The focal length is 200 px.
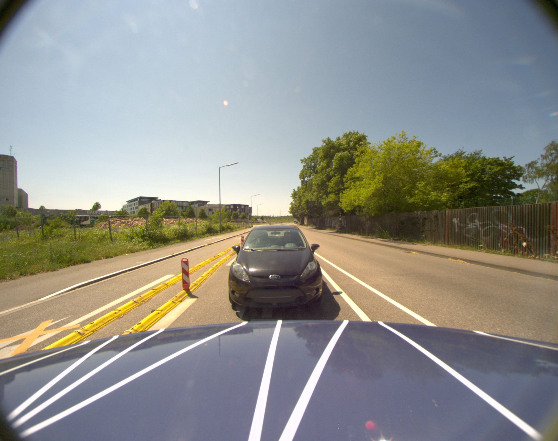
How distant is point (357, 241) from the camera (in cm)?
1593

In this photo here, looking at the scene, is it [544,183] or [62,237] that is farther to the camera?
[544,183]

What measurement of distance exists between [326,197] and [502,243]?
17.0 meters

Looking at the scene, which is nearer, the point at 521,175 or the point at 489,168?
the point at 489,168

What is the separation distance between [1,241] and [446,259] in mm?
28921

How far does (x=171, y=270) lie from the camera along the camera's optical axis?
22.9 feet

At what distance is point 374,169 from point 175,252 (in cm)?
1440

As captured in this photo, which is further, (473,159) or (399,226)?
(473,159)

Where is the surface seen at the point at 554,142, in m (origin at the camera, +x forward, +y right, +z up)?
(44.96, 63.04, 18.30)

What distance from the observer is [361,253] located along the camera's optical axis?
10.3 m

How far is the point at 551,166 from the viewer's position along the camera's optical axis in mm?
44890

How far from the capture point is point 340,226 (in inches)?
1011

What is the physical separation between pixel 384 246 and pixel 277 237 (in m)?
10.4

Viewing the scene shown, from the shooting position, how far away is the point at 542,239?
718 cm

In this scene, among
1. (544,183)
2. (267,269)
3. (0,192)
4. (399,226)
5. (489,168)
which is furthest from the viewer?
(544,183)

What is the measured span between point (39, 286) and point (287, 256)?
6886 millimetres

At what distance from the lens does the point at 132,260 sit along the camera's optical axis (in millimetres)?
8693

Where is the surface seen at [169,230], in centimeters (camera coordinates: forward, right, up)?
(1652, -934, -66)

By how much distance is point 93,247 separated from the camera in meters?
10.7

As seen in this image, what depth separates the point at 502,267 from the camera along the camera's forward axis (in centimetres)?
672

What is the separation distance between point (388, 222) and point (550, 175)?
206 feet

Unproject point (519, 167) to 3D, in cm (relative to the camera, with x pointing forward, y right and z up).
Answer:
(4177, 5100, 1175)

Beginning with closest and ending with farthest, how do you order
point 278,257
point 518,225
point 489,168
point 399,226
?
point 278,257
point 518,225
point 399,226
point 489,168
